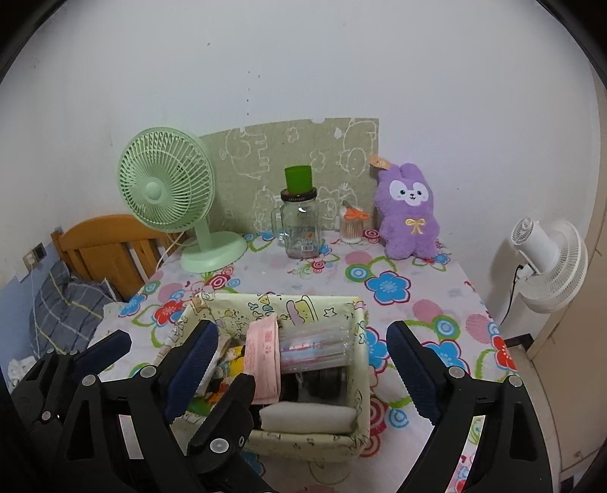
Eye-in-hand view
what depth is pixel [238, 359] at 0.223 m
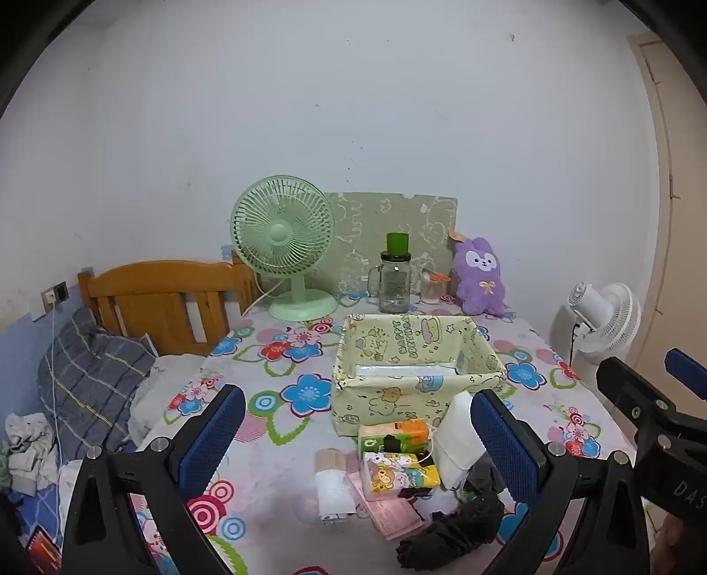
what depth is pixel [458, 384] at 0.263 m
